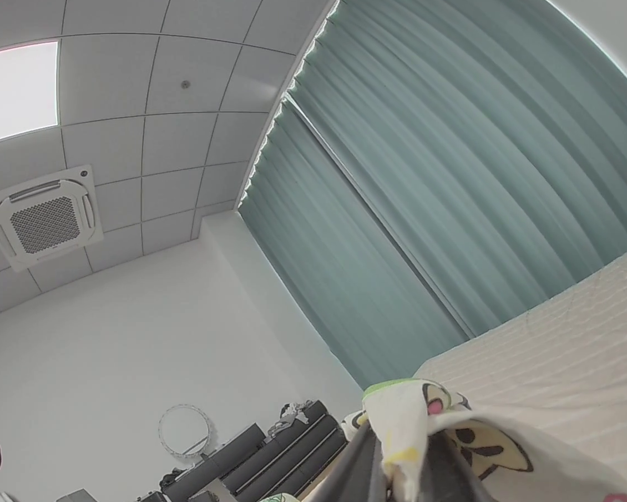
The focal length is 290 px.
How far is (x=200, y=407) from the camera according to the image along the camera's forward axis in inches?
102.17

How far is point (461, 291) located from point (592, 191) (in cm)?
105.0

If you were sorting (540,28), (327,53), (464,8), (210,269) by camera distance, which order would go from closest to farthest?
(540,28), (464,8), (327,53), (210,269)

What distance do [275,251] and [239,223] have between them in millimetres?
651

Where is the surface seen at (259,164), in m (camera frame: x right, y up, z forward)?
(-0.586, 0.905, 3.065)

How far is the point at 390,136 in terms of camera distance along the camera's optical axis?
1.855 m

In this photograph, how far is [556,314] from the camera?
2.889 ft

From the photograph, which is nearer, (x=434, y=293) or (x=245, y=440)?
(x=434, y=293)

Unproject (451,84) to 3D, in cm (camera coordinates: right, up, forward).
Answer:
(76.8, 102.1, 144.4)

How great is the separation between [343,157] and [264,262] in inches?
65.70

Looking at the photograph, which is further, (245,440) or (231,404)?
(231,404)

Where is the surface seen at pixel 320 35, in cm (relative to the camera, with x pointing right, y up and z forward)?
(-3.2, 173.1, 205.5)

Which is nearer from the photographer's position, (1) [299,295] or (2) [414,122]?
(2) [414,122]

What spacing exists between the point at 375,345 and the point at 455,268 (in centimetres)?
117.1

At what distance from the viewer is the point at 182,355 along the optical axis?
2827 mm

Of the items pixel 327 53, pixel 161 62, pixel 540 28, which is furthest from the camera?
pixel 327 53

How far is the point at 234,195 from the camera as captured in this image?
3444 mm

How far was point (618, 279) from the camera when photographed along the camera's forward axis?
672 millimetres

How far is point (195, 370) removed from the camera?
110.02 inches

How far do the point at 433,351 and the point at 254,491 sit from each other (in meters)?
1.941

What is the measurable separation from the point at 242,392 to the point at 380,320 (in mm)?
1652

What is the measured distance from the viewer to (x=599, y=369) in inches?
17.46

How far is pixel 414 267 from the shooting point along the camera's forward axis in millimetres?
2002
